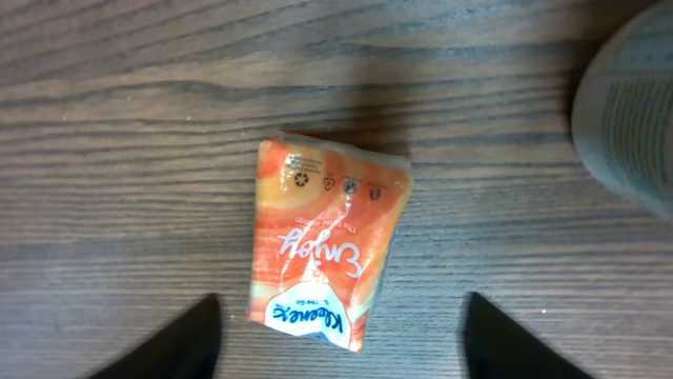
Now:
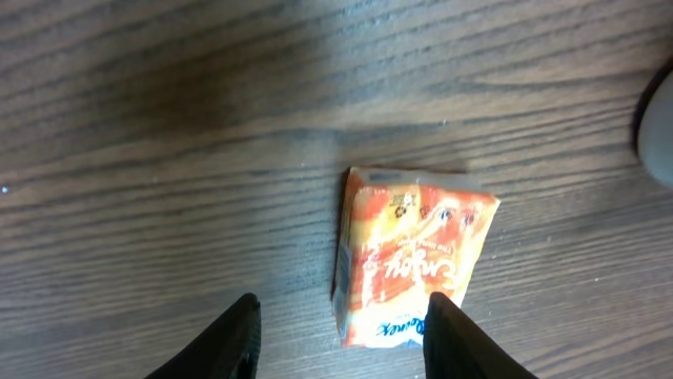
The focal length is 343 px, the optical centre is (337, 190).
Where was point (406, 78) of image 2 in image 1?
[282, 35]
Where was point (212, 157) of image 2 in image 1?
[110, 102]
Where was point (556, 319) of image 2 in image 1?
hidden
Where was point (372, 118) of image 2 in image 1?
[251, 75]
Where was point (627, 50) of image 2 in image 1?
[545, 14]
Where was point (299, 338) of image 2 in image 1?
hidden
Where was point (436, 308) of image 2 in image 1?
on the gripper
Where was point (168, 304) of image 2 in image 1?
[80, 243]
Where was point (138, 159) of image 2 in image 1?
[50, 97]
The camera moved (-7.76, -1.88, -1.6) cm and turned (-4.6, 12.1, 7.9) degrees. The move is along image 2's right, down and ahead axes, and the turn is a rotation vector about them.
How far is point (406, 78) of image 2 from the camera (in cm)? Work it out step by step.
Match in image 1: (282, 35)
Lens distortion: small
Corrected for the turn = (282, 35) rotated by (4.6, -12.1, -7.9) degrees = (174, 4)
Parallax in x = 174 - 406 = -232 px
Pixels from centre = 174 - 337 = -163 px
Depth = (focal length · move right - pixels from centre · move ahead) / parallax = (343 · (-7.76) - (-163) · (-1.6)) / (-232) = (-2661.68 - 260.8) / (-232) = -2922.48 / (-232) = 12.6 cm
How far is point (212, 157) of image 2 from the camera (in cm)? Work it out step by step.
Match in image 1: (110, 102)
Lens distortion: small
Corrected for the turn = (110, 102) rotated by (4.6, -12.1, -7.9) degrees = (-36, 97)
Parallax in x = -36 - 212 = -248 px
Pixels from centre = -36 - 337 = -373 px
Depth = (focal length · move right - pixels from centre · move ahead) / parallax = (343 · (-7.76) - (-373) · (-1.6)) / (-248) = (-2661.68 - 596.8) / (-248) = -3258.48 / (-248) = 13.1 cm
